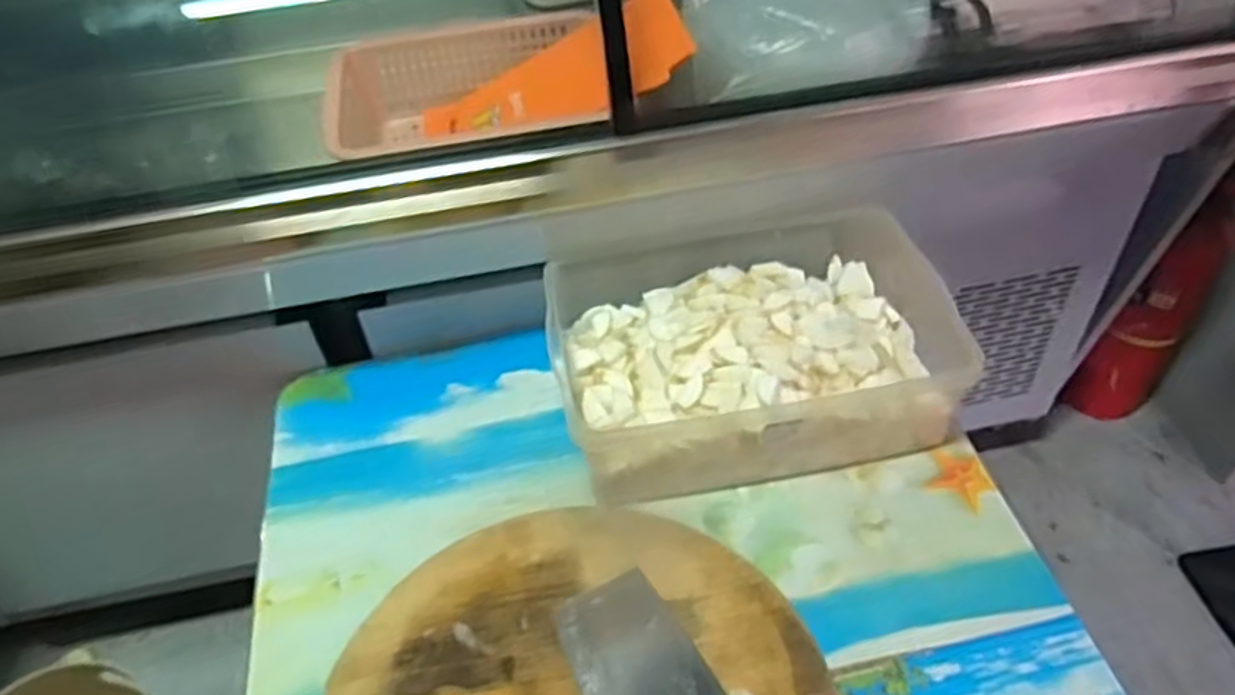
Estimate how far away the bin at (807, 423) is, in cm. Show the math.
Edges: (564, 412), (977, 342)
Actual size ≈ 41.9 cm
Size in pixels = √((977 − 564)² + (412 − 342)²) = 419 px
Focal length ≈ 850 px
Distance = focal length × actual size / size in pixels = 850 × 41.9 / 419 = 85.0 cm
